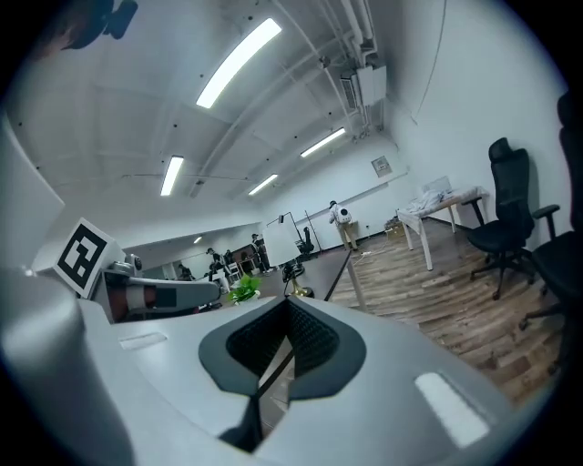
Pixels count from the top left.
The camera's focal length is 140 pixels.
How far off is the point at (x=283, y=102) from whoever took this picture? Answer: 2.03 m
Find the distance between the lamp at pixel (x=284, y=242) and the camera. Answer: 0.59 m
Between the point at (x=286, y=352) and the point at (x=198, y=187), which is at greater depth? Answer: the point at (x=198, y=187)
